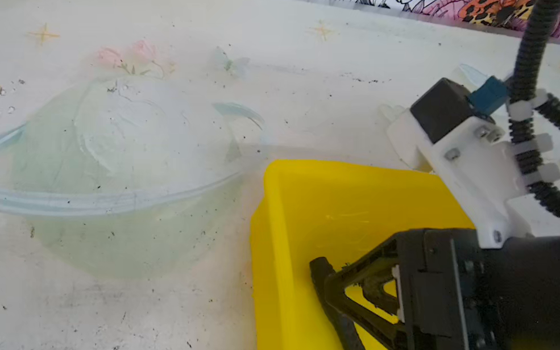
viewer distance to the surface at (337, 87)	467 mm
depth at the surface at (70, 12)	387 mm
the surface at (501, 328) distance from the surface at (70, 12)	447 mm
measured depth of the surface at (170, 141)	351 mm
the surface at (219, 283)–the surface at (170, 141) distance	133 mm
